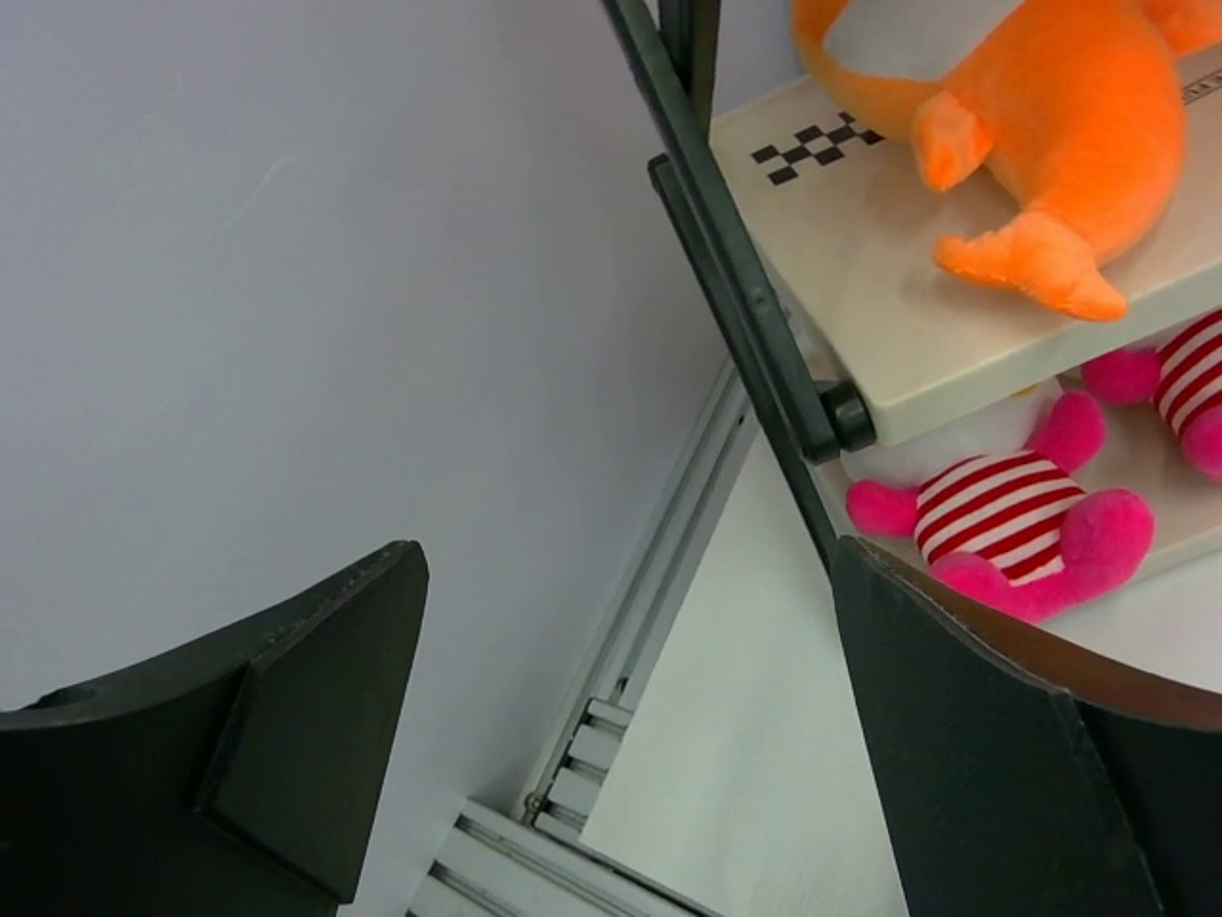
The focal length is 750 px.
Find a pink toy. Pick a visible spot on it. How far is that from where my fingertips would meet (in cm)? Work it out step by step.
Where the fingertips would meet: pixel (625, 555), depth ≈ 14.9 cm
Pink toy: pixel (1007, 530), depth ≈ 36.3 cm
Forward = object depth − fingertip depth = 36.3 − 14.9 = 21.4 cm
Right of the fingertips ≈ 18.8 cm
Down from the fingertips ≈ 1.5 cm
Total distance = √(forward² + right² + down²) = √(21.4² + 18.8² + 1.5²) = 28.5 cm
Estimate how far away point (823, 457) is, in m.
0.275
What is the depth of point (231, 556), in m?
0.327
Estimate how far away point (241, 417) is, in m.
0.322
